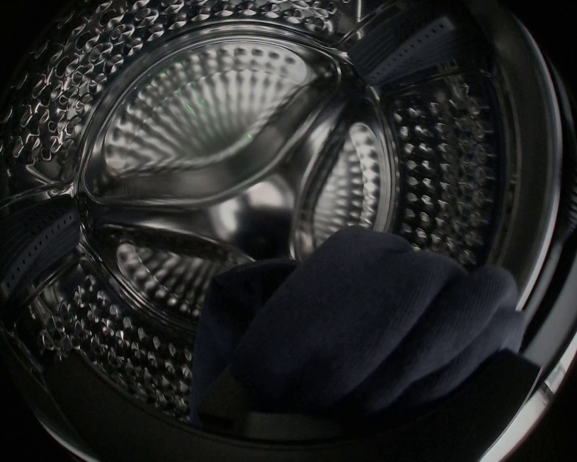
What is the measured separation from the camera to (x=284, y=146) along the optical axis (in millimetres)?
149

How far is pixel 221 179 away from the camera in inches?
5.62

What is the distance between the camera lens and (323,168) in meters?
0.18

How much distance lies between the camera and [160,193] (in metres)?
0.14

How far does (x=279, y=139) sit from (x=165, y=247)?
188mm

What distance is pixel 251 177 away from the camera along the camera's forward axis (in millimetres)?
148

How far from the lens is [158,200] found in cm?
14.0

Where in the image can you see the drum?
(199, 131)

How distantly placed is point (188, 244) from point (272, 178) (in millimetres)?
124

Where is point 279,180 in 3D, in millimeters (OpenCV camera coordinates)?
(-9, -52, 158)

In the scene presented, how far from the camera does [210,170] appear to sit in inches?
5.42

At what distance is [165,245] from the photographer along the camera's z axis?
16.4 cm

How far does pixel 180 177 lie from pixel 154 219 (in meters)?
0.06

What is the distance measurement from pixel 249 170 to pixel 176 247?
130 mm

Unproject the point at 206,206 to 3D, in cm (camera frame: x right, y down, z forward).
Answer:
(-8.5, -2.5, 15.0)

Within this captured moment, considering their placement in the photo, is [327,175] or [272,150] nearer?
[272,150]
